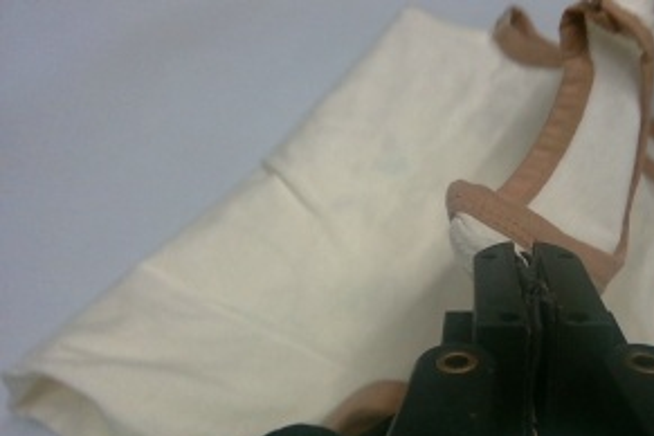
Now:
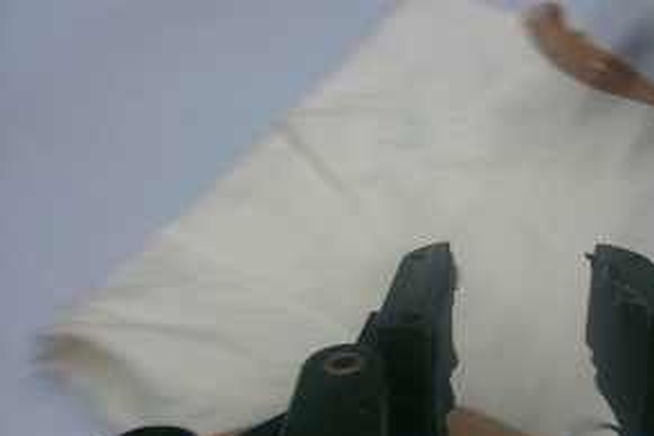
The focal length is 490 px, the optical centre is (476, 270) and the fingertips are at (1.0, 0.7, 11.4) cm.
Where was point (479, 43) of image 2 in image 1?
[453, 59]
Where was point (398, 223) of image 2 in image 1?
[374, 247]
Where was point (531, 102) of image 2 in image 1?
[504, 120]
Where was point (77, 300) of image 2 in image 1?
[49, 337]
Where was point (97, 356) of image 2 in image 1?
[70, 396]
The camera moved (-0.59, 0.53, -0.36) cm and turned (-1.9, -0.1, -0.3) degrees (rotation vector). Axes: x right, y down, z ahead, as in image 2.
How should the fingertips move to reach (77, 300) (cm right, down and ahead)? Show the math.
In image 1: (49, 337)
Lens distortion: small
Corrected for the turn = (49, 337) rotated by (1.9, 0.1, 0.3) degrees = (52, 318)
Disparity in x = 52 - 77 = -25 px
Pixels from centre = 52 - 476 = -424 px
Depth = (focal length × move right - pixels from centre × move ahead) / disparity = (490 × (-0.59) - (-424) × (-0.36)) / (-25) = (-289.1 - 152.64) / (-25) = -441.74 / (-25) = 17.7 cm
Right of the camera ≈ -14.6 cm
Down from the camera ≈ 1.1 cm
From the fingertips = (right, down, depth) - fingertips = (-14.6, 1.1, 17.7) - (1.0, 0.7, 11.4) = (-15.6, 0.4, 6.3) cm
Between the fingers? no
